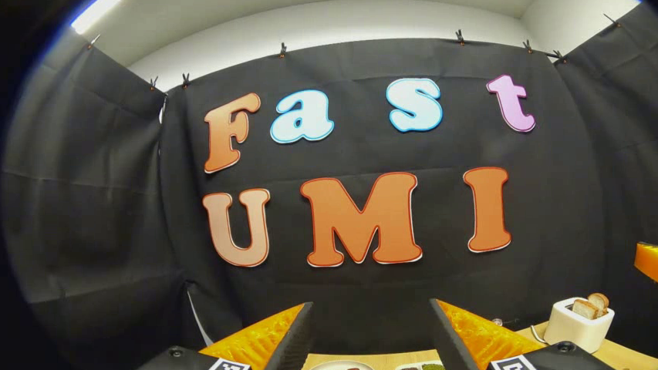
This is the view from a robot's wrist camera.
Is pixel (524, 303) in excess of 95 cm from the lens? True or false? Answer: False.
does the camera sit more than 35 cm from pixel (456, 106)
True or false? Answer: True.
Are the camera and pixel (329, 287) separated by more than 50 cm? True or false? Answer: True.
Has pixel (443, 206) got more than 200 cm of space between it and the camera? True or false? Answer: False.
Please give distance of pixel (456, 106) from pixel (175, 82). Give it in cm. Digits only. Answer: 146.3
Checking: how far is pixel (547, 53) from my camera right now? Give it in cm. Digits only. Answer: 67.6
